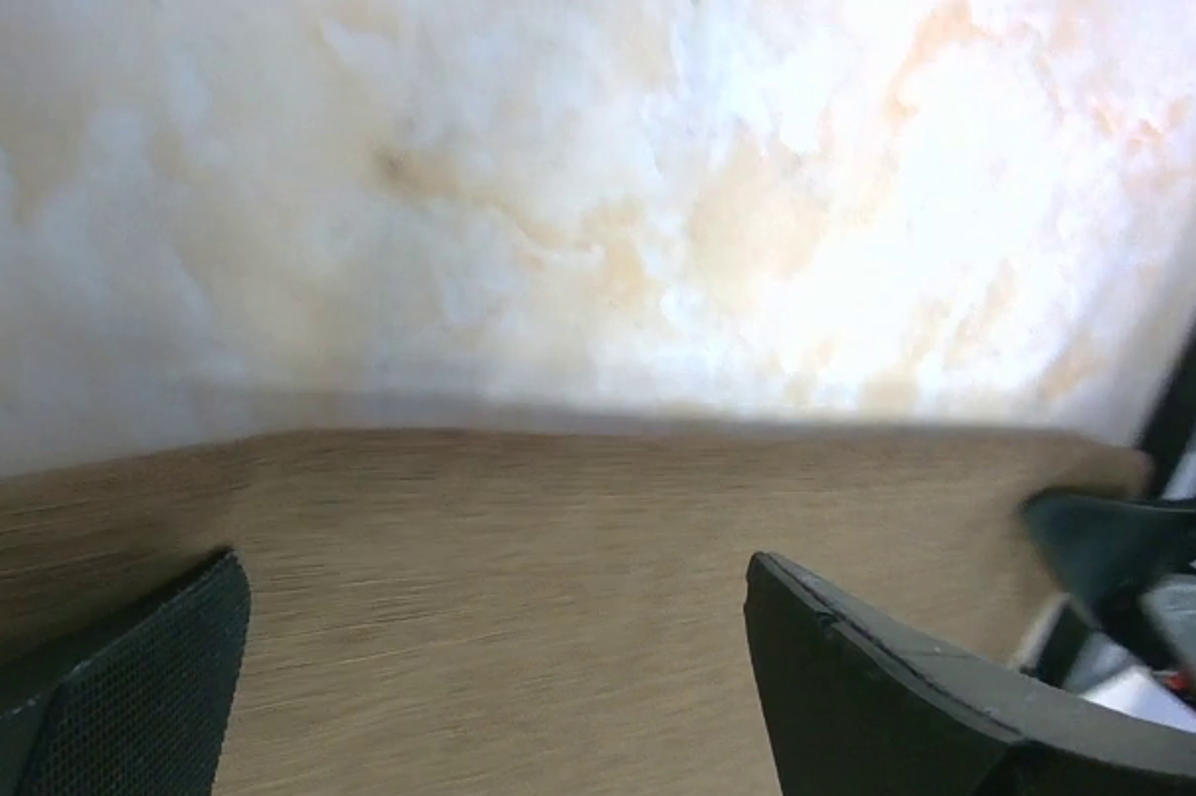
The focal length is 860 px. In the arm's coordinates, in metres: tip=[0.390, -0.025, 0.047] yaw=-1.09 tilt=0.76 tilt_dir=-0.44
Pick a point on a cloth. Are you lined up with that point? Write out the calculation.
Cloth: at (435, 783)
Going straight down, the gripper lands at: (406, 512)
Error right in the image ≈ 0.007 m
Error up in the image ≈ -0.078 m
Image right, in the arm's axes = (cos(yaw), sin(yaw)) = (cos(-1.09), sin(-1.09)) = (0.462, -0.887)
Image up, in the arm's axes = (-sin(yaw), cos(yaw)) = (0.887, 0.462)
Move = error right × image right + error up × image up = 0.007 × (0.462, -0.887) + (-0.078) × (0.887, 0.462) = (-0.066, -0.042) m
Goal = tip + move = (0.390, -0.025) + (-0.066, -0.042) = (0.324, -0.067) m
Distance to move = √((-0.066)² + (-0.042)²) = 0.078 m
Lined up (within 0.02 m)? 0.078 ≥ 0.02, so no
